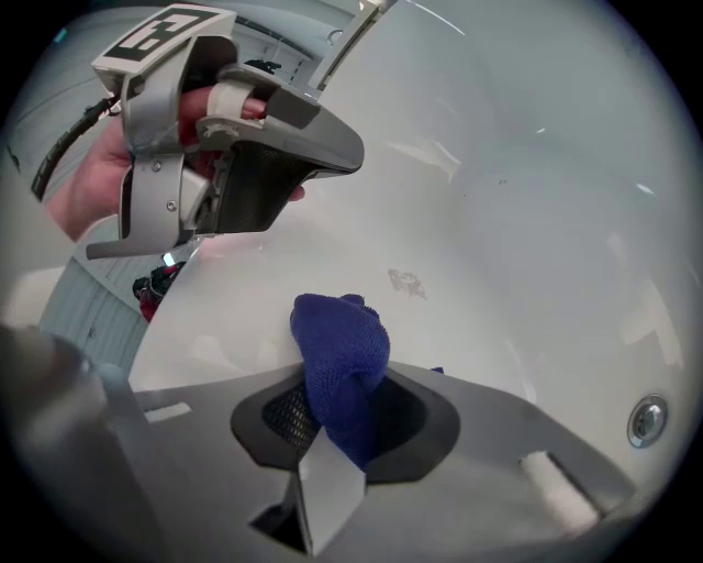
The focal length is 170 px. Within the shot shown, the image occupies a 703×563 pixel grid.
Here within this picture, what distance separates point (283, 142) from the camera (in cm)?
6.8

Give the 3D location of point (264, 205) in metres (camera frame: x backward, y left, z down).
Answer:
(-0.110, 0.065, -0.057)

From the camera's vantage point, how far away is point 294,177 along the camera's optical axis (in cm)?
10.5

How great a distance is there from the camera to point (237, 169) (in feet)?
0.29

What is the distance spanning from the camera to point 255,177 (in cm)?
9.6

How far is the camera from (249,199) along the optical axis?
103 millimetres

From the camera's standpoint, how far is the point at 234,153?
0.253 ft

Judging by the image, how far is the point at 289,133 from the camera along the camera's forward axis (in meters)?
0.07

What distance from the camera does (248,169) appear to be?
0.09m

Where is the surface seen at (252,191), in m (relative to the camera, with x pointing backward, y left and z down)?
(-0.101, 0.071, -0.064)

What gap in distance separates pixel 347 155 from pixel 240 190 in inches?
3.10

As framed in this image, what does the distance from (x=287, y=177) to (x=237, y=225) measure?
0.05 metres

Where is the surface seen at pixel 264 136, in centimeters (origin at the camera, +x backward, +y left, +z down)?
(-6.4, 4.5, -7.4)

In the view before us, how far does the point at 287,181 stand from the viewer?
10.5 centimetres

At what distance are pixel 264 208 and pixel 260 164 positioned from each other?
1.26 inches
